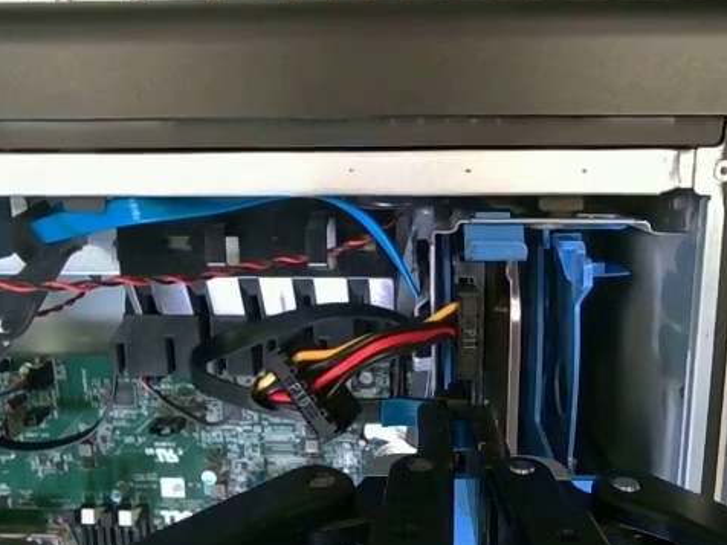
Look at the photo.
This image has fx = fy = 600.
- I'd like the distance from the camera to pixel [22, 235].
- About 7.5 inches.
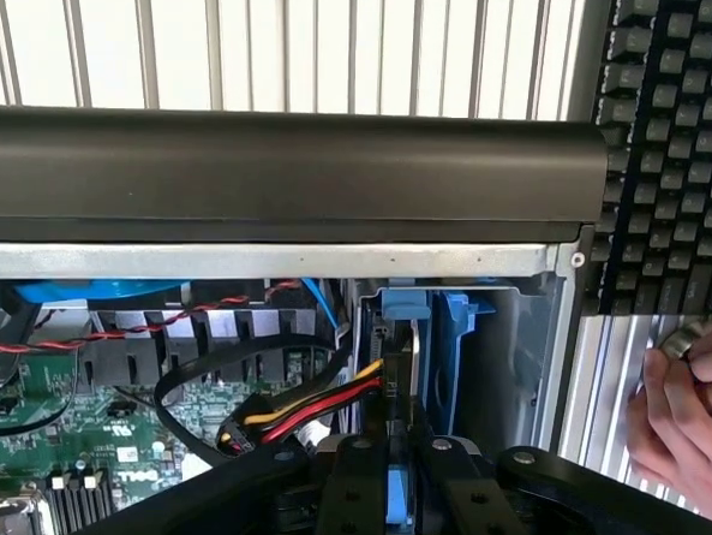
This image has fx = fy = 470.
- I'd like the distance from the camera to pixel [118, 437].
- About 12.7 inches.
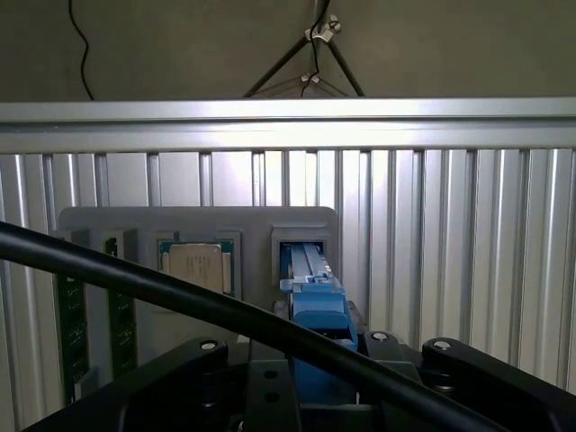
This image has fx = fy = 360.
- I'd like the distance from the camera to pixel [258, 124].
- About 10.4 inches.
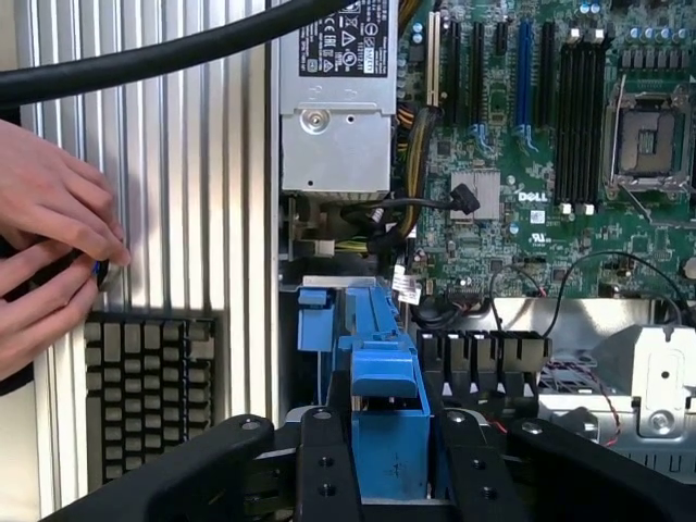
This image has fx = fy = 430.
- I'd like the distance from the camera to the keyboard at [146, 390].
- About 16.0 inches.
